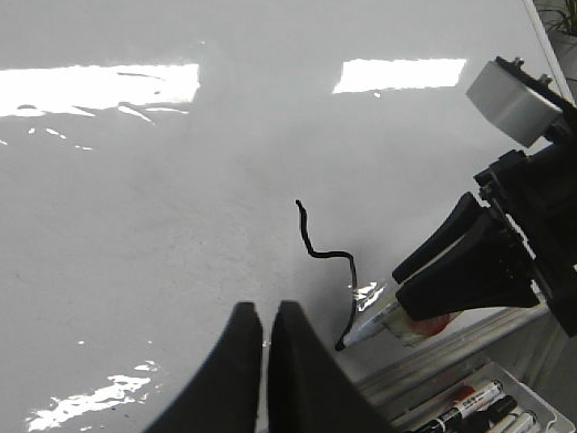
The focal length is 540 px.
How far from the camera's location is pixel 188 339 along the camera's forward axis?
0.303 metres

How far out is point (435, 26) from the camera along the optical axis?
1.676ft

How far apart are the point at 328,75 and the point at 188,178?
0.151m

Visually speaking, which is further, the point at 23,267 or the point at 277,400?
the point at 23,267

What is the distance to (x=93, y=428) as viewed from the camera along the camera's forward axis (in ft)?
0.866

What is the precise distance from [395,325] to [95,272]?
7.05 inches

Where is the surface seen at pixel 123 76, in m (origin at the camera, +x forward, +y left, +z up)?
(0.311, 0.096, 0.081)

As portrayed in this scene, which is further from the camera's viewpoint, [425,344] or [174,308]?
[425,344]

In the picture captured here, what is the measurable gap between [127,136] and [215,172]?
57mm

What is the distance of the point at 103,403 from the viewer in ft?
0.883

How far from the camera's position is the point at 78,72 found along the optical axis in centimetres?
29.6

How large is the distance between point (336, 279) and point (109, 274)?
0.153m

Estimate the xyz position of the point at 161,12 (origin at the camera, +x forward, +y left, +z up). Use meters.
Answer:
(0.335, 0.080, 0.128)

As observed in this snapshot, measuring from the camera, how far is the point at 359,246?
1.280 ft

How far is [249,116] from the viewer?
1.172 feet

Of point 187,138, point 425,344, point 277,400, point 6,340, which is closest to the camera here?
point 277,400

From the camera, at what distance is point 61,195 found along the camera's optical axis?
0.278m

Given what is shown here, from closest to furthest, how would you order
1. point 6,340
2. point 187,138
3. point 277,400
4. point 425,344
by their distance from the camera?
point 277,400
point 6,340
point 187,138
point 425,344

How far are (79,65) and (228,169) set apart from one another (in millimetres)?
105

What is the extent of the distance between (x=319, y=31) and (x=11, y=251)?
0.273 meters

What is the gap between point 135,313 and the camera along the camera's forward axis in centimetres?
28.8

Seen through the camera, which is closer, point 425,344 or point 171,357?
point 171,357

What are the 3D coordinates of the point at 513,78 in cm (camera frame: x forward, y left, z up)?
(27.2, -11.1, 6.8)
